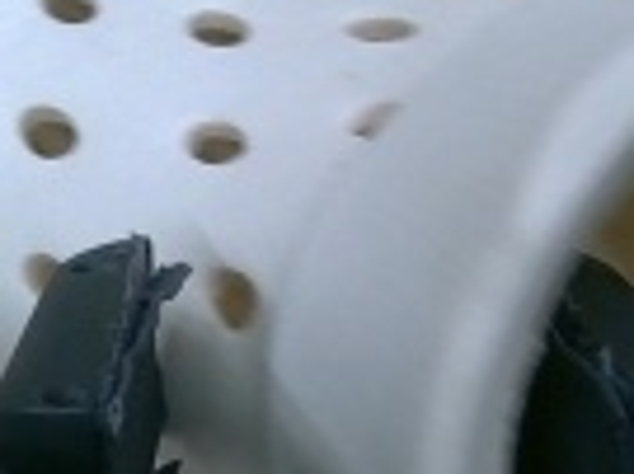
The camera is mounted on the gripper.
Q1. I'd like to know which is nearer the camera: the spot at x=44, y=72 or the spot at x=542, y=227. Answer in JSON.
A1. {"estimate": "spot at x=542, y=227"}

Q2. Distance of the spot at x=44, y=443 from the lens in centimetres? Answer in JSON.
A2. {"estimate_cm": 7.1}

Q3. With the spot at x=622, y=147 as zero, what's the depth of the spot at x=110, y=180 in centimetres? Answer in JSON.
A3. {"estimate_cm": 3.7}

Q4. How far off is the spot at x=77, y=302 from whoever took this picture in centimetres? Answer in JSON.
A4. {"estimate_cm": 8.7}

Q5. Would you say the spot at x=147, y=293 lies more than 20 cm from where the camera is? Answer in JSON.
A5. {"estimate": false}

